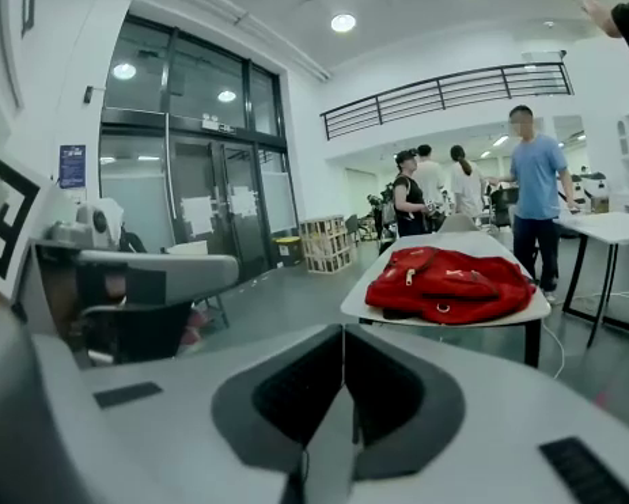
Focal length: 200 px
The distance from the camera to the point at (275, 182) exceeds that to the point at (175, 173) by 5 feet.
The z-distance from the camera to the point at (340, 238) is 11 feet.
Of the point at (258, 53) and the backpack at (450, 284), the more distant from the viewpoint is the point at (258, 53).
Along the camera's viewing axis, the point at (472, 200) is 7 feet out.
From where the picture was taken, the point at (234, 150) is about 10 feet away.
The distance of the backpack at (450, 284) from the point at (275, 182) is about 13 feet.
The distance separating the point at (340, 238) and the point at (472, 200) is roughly 7 feet.
